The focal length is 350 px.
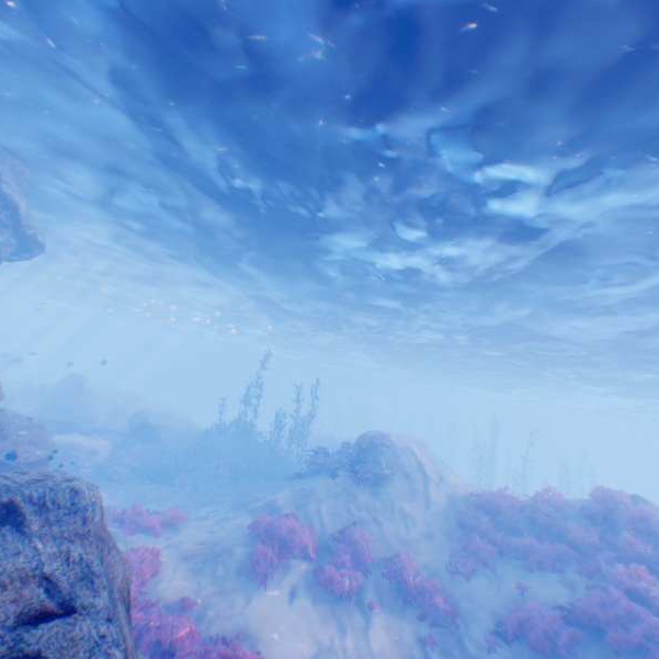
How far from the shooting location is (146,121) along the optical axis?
11.1m

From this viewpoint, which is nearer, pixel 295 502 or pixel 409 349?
pixel 295 502

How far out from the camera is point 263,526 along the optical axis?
40.5ft

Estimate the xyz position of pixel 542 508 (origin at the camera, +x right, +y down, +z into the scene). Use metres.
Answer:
(8.21, 6.89, 13.26)

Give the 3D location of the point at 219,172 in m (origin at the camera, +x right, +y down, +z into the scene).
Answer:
(-3.95, -5.67, 12.86)

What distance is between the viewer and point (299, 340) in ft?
142

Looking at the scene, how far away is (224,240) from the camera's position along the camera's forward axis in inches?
736

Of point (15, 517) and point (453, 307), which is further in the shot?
point (453, 307)

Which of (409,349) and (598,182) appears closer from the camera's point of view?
(598,182)

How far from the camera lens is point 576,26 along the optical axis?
20.4 ft

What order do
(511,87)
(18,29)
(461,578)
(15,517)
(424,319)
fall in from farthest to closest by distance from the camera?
1. (424,319)
2. (461,578)
3. (18,29)
4. (511,87)
5. (15,517)

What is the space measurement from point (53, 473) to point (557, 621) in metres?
12.3

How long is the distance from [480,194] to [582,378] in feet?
95.2

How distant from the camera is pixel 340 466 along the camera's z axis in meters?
17.3

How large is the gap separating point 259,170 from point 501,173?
304 inches

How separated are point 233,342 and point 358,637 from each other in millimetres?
52869

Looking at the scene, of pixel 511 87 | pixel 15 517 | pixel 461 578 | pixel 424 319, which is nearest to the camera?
pixel 15 517

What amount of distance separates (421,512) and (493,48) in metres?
14.8

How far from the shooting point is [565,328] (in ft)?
66.8

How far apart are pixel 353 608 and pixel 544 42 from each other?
1437 centimetres

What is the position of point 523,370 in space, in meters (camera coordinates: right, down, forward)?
(18.62, 3.89, 33.19)

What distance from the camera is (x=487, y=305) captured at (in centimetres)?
1951

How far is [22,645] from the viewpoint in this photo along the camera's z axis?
2.93 m
